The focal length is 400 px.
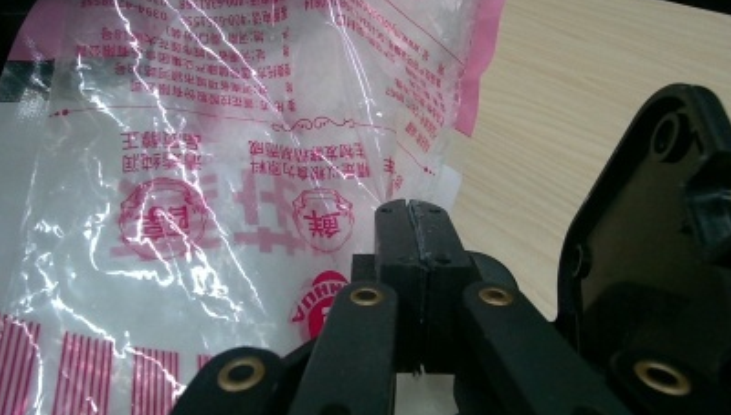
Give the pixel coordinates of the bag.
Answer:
[214,127]

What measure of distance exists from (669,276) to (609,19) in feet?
1.438

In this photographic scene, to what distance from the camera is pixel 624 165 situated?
9.2cm

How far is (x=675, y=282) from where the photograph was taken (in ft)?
0.186

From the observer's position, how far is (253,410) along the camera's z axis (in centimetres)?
5.1

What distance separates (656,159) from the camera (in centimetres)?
8.1

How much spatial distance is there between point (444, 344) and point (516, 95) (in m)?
0.304

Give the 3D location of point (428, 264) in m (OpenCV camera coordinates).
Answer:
(0.013, 0.012, 0.083)

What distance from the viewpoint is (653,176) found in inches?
3.21

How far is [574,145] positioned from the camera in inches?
11.38

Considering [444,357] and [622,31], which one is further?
[622,31]

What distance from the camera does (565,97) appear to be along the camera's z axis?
1.064ft

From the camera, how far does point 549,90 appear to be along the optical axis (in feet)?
1.093

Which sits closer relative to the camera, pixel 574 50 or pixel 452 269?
pixel 452 269

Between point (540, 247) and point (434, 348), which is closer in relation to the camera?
point (434, 348)

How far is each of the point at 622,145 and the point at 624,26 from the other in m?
0.384

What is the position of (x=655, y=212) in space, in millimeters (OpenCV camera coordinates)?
(59, 1, 79)

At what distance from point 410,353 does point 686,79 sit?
1.229 feet
